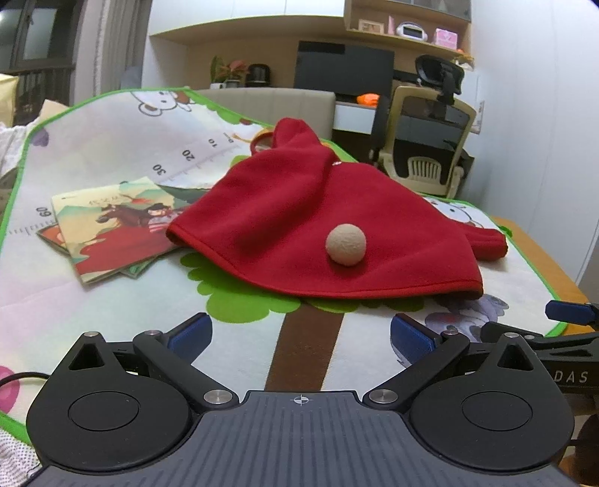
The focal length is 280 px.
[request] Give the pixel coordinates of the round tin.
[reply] No round tin visible.
[request] Please tell me the depth of the cartoon play mat at (94, 150) as seen from the camera.
[reply] Roughly 440 mm.
[request] If I'm looking through this camera, how far away is the office chair?
[reply] Roughly 1224 mm.
[request] Estimate the distance that separates the red fleece garment at (300, 224) and the surface at (249, 190).
[reply] Roughly 81 mm.
[request] Give the pixel coordinates of a beige pom-pom.
[reply] (345, 244)
